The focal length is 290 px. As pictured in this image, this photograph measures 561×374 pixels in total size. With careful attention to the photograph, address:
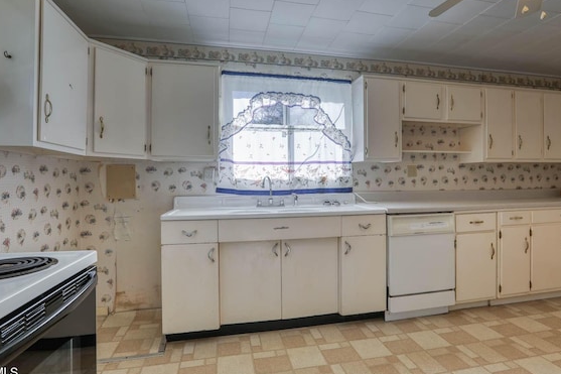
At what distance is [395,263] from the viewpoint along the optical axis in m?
2.36

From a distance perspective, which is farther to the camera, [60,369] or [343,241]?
[343,241]

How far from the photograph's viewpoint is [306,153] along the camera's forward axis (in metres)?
2.73

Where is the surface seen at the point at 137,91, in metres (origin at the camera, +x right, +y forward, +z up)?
(-1.06, 2.18, 0.71)

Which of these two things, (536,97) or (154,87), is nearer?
(154,87)

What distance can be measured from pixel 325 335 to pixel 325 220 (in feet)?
2.74

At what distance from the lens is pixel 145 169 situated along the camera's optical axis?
8.34ft

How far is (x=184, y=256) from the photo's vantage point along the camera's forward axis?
6.82 feet

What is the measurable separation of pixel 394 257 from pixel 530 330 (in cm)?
110

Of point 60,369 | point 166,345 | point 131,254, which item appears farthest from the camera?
point 131,254

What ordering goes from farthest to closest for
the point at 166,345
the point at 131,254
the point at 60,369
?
the point at 131,254
the point at 166,345
the point at 60,369

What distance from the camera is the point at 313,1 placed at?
6.50 feet

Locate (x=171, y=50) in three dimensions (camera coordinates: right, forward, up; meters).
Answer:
(-0.96, 2.57, 1.20)

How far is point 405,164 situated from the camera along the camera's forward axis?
2998mm

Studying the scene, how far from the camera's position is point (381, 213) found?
7.71 feet

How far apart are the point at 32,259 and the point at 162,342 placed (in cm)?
127

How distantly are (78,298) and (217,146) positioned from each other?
1518 mm

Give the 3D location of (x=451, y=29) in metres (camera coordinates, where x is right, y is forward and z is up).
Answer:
(1.40, 2.33, 1.29)

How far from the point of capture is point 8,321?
75cm

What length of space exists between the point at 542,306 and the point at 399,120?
6.85 ft

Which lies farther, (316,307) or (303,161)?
(303,161)

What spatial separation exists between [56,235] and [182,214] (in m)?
0.89

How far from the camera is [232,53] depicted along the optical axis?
2.66 metres
